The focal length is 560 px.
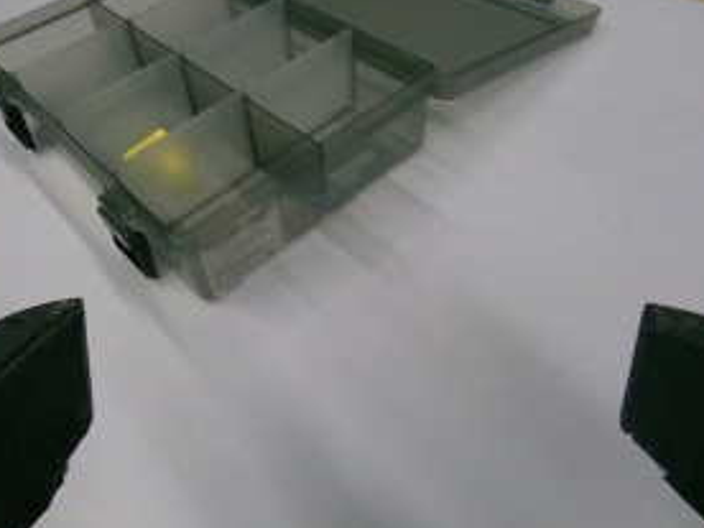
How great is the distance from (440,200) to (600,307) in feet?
0.25

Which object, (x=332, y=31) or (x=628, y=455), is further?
(x=332, y=31)

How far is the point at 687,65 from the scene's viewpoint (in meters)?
0.29

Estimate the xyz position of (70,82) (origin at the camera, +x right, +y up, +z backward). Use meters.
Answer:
(-0.139, 0.090, -0.263)

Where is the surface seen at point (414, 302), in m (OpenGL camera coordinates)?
(0.023, -0.014, -0.211)

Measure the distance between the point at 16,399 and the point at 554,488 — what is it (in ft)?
0.51

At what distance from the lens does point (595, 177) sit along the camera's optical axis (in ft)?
0.82

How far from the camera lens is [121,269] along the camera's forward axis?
0.22m

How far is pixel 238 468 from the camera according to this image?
173 mm

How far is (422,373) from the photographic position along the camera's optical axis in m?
0.19

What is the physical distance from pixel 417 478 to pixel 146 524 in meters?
0.08

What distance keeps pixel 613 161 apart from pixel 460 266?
0.09 meters

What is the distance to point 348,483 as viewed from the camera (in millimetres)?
170

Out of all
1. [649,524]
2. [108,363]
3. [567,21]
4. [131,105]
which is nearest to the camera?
[649,524]

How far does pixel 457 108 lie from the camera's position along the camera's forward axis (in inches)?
11.00

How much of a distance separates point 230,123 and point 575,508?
18.5 centimetres

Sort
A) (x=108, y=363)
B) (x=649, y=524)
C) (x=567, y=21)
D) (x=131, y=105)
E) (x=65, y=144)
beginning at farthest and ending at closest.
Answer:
(x=567, y=21)
(x=131, y=105)
(x=65, y=144)
(x=108, y=363)
(x=649, y=524)

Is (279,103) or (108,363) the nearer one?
(108,363)

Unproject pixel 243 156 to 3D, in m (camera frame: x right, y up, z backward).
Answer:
(-0.049, 0.048, -0.244)

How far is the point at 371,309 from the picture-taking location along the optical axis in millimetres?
209

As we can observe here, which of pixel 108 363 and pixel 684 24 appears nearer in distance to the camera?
pixel 108 363

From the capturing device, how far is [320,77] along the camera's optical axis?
0.827ft

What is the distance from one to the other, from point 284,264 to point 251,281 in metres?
0.01
